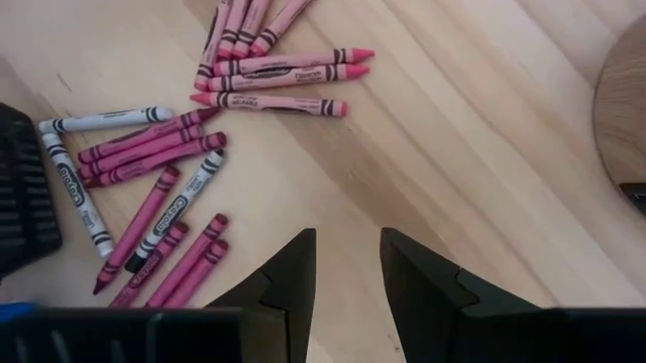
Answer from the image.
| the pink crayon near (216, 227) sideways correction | left by 72 millimetres |
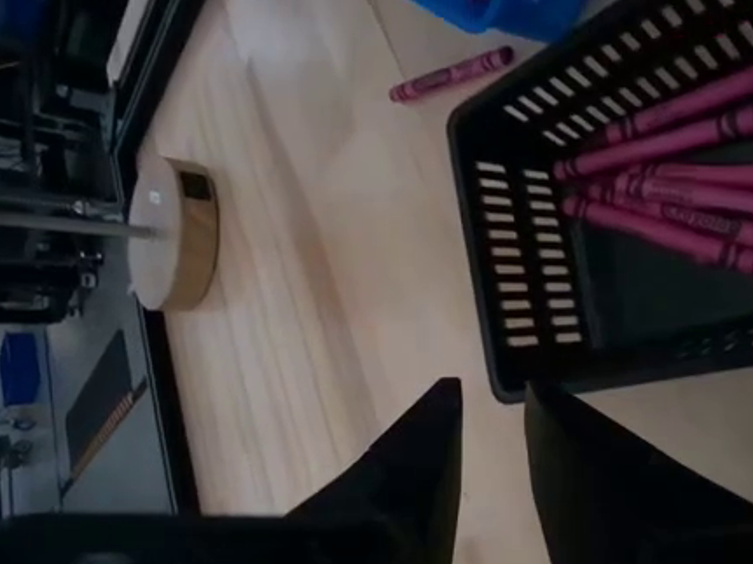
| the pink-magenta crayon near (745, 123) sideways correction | right by 88 millimetres |
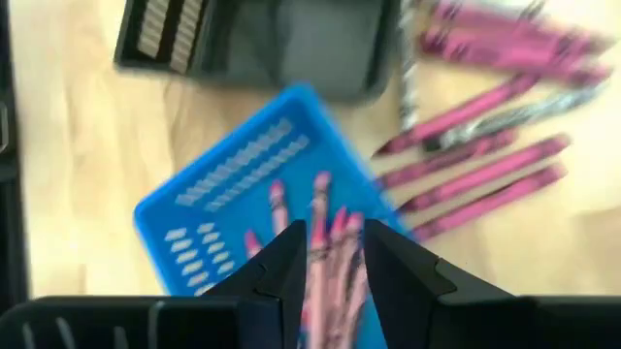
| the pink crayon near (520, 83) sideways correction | right by 103 millimetres |
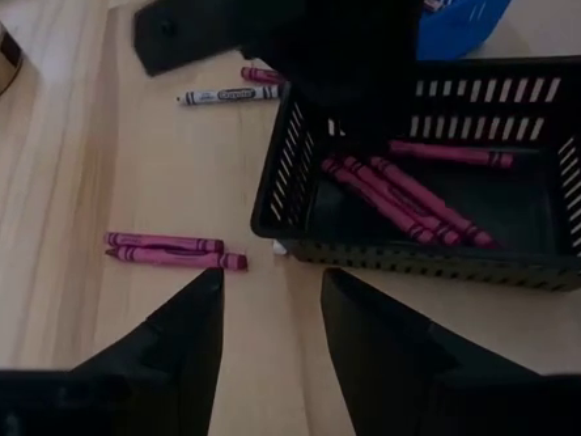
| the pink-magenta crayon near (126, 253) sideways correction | left by 80 millimetres |
